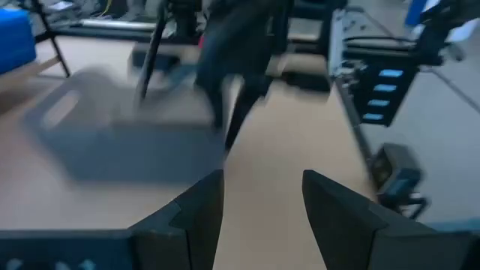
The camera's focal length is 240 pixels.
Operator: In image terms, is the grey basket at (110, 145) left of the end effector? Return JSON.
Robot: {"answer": true}
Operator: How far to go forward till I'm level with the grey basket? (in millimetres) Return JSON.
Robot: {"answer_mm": 221}
